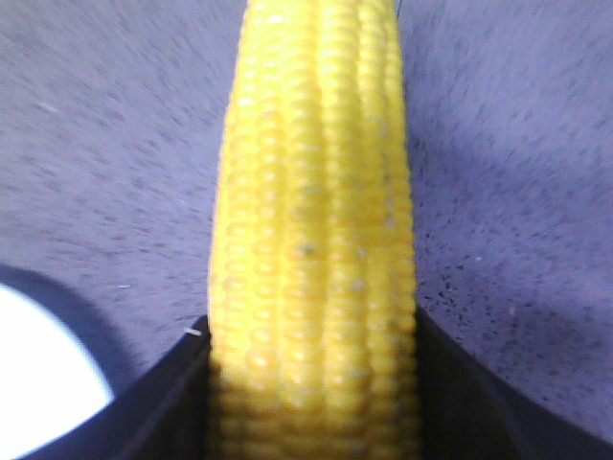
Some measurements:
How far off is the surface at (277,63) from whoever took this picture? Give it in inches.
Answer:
Approx. 3.9 inches
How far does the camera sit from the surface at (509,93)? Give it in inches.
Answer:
Approx. 8.7 inches
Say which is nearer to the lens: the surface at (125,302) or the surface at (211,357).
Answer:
The surface at (211,357)
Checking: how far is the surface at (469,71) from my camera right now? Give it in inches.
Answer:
Approx. 8.8 inches
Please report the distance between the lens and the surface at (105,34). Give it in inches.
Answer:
Approx. 9.2 inches
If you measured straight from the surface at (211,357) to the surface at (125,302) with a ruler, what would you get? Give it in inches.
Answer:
Approx. 5.3 inches
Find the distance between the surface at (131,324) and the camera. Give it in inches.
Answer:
Approx. 8.3 inches
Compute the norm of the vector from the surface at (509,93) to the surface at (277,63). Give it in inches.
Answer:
Approx. 6.3 inches
